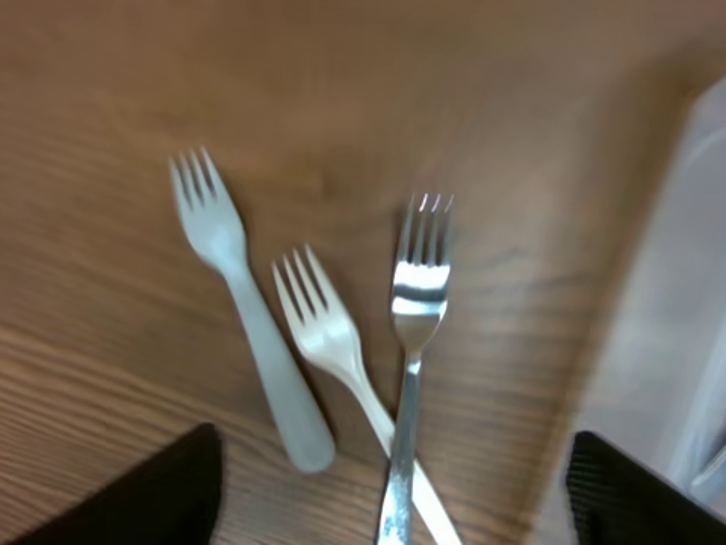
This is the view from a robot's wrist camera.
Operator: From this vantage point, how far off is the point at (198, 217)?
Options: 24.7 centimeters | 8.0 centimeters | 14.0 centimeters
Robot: 24.7 centimeters
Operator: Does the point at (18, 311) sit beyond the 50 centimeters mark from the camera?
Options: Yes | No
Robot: No
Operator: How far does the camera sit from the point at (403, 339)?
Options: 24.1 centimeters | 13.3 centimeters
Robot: 24.1 centimeters
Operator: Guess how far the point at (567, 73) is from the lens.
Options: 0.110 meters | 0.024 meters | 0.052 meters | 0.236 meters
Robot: 0.236 meters
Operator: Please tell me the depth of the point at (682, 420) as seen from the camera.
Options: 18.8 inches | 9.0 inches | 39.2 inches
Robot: 9.0 inches
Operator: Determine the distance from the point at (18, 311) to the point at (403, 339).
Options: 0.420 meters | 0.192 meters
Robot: 0.192 meters
